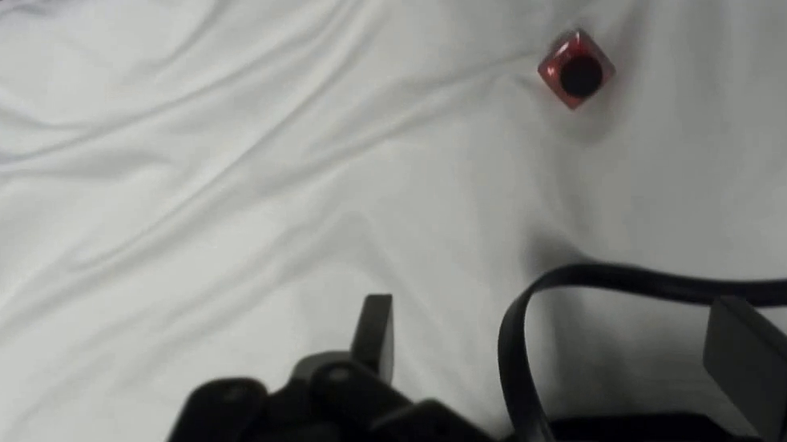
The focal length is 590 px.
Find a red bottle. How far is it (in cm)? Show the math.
Pixel: (575, 69)
Edge pixels: (550, 88), (598, 48)
Size in pixels = sqrt((598 - 550)**2 + (88 - 48)**2) = 62 px
True size ~ 2.7 cm
Depth = focal length * true size / size in pixels = 590 * 2.7 / 62 = 25.7 cm
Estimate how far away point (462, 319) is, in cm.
36.2
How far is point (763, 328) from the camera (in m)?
0.137
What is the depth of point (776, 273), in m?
0.318
